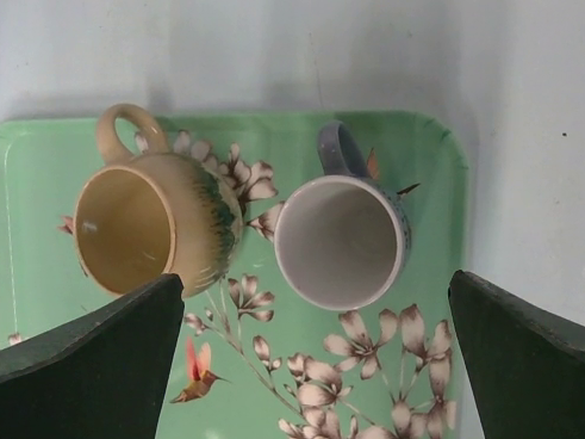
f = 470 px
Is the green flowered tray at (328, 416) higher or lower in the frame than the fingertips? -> lower
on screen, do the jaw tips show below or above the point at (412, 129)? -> below
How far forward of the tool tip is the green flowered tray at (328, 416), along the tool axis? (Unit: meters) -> 0.029m
